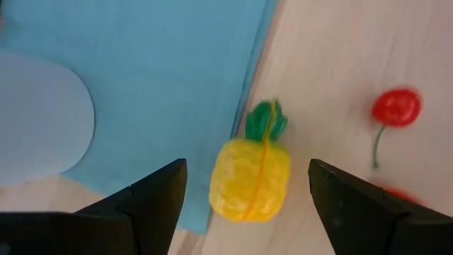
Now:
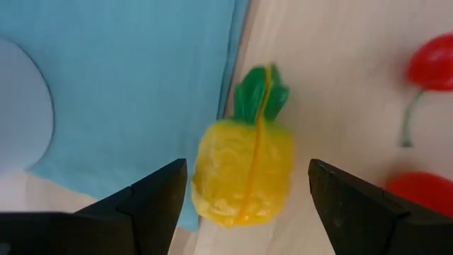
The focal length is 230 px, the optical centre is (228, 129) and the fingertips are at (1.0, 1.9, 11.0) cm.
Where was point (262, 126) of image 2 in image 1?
[268, 144]
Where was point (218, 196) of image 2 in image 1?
[232, 194]
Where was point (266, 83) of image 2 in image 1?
[271, 113]
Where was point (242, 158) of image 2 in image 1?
[252, 166]
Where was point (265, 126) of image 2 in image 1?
[269, 145]
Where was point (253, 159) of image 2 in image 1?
[260, 167]
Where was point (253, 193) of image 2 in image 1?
[259, 193]
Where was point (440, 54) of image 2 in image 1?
[392, 101]
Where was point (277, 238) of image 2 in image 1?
[274, 240]
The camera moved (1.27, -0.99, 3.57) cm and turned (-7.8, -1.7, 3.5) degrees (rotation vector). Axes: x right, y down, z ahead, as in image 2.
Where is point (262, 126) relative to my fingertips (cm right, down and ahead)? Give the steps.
In image 1: (268, 144)
Lens distortion: small
Corrected for the turn = (268, 144) rotated by (7.8, 1.7, -3.5) degrees = (275, 110)
Disparity in y = 110 - 126 = -16 px
Pixels from centre = 110 - 129 = -19 px
Depth = (focal length × move down - pixels from centre × move ahead) / disparity = (230 × (-0.99) - (-19) × 3.57) / (-16) = (-227.7 - (-67.83)) / (-16) = -159.87 / (-16) = 10.0 cm
Right of the camera = (x - centre x) × depth / focal length = (262 - 228) × 10.0 / 230 = 1.5 cm
Down from the camera = (y - centre y) × depth / focal length = (126 - 129) × 10.0 / 230 = -0.1 cm
Offset = (right, down, depth) - fingertips = (1.5, -0.1, 10.0) - (1.0, 1.9, 11.0) = (0.5, -2.0, -1.0) cm
Between the fingers? no
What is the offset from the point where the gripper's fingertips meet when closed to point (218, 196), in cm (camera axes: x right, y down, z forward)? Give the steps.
In image 1: (232, 194)
Lens distortion: small
Corrected for the turn = (232, 194) rotated by (7.8, 1.7, -3.5) degrees = (242, 161)
Disparity in y = 161 - 196 = -35 px
Pixels from centre = 161 - 129 = 32 px
Depth = (focal length × move down - pixels from centre × move ahead) / disparity = (230 × (-0.99) - 32 × 3.57) / (-35) = (-227.7 - 114.24) / (-35) = -341.94 / (-35) = 9.8 cm
Right of the camera = (x - centre x) × depth / focal length = (218 - 228) × 9.8 / 230 = -0.4 cm
Down from the camera = (y - centre y) × depth / focal length = (196 - 129) × 9.8 / 230 = 2.9 cm
Offset = (right, down, depth) - fingertips = (-0.4, 2.9, 9.8) - (1.0, 1.9, 11.0) = (-1.4, 1.0, -1.2) cm
Between the fingers? yes
